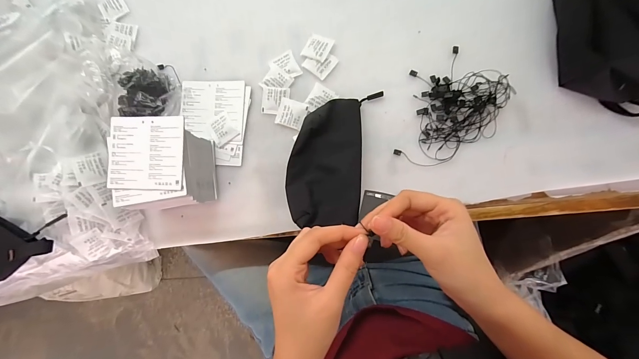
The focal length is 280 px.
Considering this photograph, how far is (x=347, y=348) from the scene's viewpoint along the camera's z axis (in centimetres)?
30.9

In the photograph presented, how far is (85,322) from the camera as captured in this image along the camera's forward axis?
119.7 centimetres

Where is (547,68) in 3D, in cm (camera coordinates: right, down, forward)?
(30.4, -14.8, 36.7)

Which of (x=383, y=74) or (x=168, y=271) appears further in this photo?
(x=168, y=271)

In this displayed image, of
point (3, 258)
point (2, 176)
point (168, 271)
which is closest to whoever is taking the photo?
point (3, 258)

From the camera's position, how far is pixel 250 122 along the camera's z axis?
1.360 ft

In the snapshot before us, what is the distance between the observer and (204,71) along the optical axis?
435 millimetres

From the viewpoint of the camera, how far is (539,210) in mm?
367

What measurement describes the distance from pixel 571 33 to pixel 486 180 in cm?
20.9

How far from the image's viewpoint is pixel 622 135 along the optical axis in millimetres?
353

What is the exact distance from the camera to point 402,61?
1.305 ft

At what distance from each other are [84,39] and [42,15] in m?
0.063

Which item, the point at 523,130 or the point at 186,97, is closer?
the point at 523,130

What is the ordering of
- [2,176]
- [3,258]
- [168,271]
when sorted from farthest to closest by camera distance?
[168,271] > [2,176] > [3,258]

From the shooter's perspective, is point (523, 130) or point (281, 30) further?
point (281, 30)

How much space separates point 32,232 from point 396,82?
1.764 feet

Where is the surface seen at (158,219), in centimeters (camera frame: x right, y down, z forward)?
(-24.4, 6.1, 41.8)

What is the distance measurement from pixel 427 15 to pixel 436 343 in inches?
17.10

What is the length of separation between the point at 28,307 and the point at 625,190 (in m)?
2.021

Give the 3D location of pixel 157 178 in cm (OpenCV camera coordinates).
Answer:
(-20.1, -0.1, 34.1)

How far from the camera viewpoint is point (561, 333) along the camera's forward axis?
251 millimetres

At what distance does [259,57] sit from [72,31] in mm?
299

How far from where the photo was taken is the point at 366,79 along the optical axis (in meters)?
0.404
